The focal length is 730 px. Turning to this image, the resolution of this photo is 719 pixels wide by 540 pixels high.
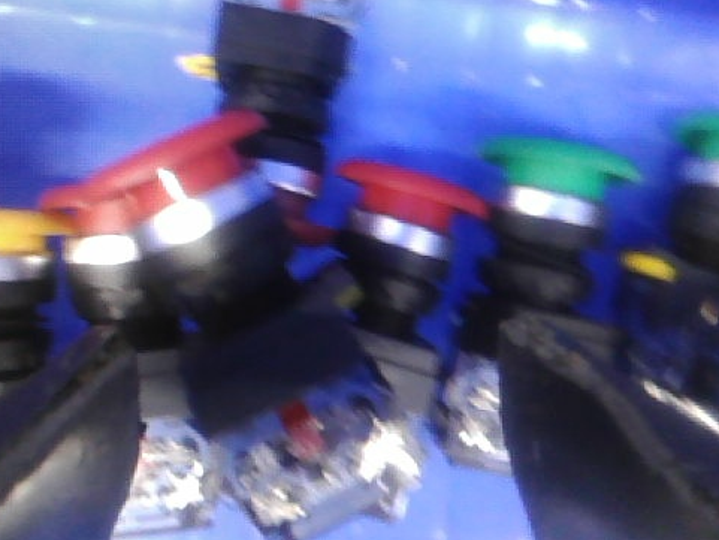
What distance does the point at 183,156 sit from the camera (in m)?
0.13

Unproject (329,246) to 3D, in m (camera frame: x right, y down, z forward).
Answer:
(-0.007, -0.006, 0.176)

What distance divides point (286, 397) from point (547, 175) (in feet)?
0.27

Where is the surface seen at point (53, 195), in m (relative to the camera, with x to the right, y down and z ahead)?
(-0.069, -0.017, 0.162)

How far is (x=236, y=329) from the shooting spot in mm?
145

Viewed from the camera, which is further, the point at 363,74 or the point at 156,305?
the point at 363,74

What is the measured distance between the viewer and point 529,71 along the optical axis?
0.20 meters

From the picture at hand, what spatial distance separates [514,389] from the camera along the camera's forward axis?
0.360 ft

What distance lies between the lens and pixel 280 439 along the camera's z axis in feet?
0.49

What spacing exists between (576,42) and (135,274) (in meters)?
0.14

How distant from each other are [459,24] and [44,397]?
156 millimetres

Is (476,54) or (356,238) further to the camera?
(476,54)

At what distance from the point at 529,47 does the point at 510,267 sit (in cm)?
6.9

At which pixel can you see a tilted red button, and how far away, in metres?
(174, 171), 0.136 metres

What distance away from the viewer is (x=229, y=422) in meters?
0.14

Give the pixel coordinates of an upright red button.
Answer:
(407, 190)

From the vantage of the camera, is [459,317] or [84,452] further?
[459,317]

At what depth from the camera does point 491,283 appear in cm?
18.0

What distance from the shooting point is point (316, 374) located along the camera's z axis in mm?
144
